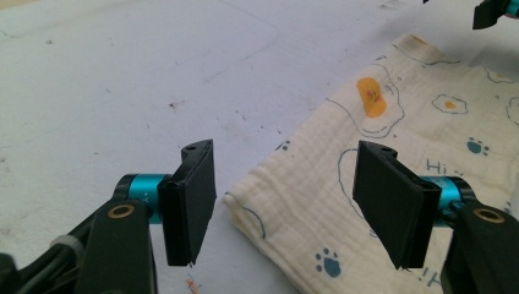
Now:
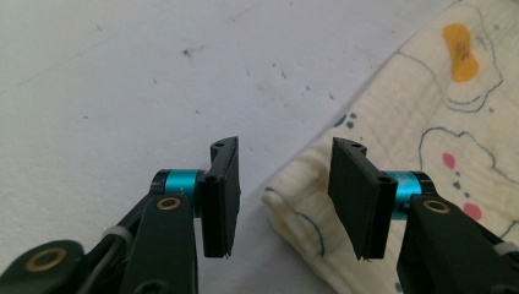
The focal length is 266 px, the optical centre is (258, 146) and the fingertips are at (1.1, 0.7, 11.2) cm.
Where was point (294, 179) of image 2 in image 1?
[243, 184]
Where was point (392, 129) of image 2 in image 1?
[316, 150]
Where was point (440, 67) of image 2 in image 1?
[353, 107]
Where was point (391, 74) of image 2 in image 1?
[317, 113]
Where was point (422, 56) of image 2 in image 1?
[341, 100]
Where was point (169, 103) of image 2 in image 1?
[158, 141]
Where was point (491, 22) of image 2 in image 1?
[395, 75]
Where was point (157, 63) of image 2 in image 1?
[150, 113]
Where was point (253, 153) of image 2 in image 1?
[220, 174]
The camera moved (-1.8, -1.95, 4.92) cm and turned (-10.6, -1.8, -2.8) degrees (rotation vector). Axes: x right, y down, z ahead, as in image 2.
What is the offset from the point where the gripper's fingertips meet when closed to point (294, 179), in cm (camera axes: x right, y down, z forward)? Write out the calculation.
Same point in image 1: (243, 184)
Lens distortion: small
Without the rotation = (243, 184) rotated by (10.6, 1.8, 2.8) degrees = (251, 134)
Shift in y = 134 - 179 = -45 px
Pixels from centre = 134 - 146 = -12 px
Depth = (focal length · move down - pixels from centre · move ahead) / shift = (266 · (-1.95) - (-12) · 4.92) / (-45) = (-518.7 - (-59.04)) / (-45) = -459.66 / (-45) = 10.2 cm
Right of the camera = (x - centre x) · depth / focal length = (294 - 258) · 10.2 / 266 = 1.4 cm
Down from the camera = (y - centre y) · depth / focal length = (179 - 146) · 10.2 / 266 = 1.3 cm
From the fingertips = (right, down, depth) - fingertips = (1.4, 1.3, 10.2) - (1.1, 0.7, 11.2) = (0.3, 0.6, -1.0) cm
Between the fingers? yes
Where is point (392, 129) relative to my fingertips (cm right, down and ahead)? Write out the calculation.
Same point in image 1: (316, 150)
Lens distortion: small
Without the rotation = (316, 150) rotated by (10.6, 1.8, 2.8) degrees = (327, 103)
Shift in x = 327 - 392 = -65 px
Pixels from centre = 327 - 258 = 69 px
Depth = (focal length · move right - pixels from centre · move ahead) / shift = (266 · (-1.8) - 69 · 4.92) / (-65) = (-478.8 - 339.48) / (-65) = -818.28 / (-65) = 12.6 cm
Right of the camera = (x - centre x) · depth / focal length = (392 - 258) · 12.6 / 266 = 6.3 cm
Down from the camera = (y - centre y) · depth / focal length = (129 - 146) · 12.6 / 266 = -0.8 cm
From the fingertips = (right, down, depth) - fingertips = (6.3, -0.8, 12.6) - (1.1, 0.7, 11.2) = (5.2, -1.5, 1.4) cm
Between the fingers? no
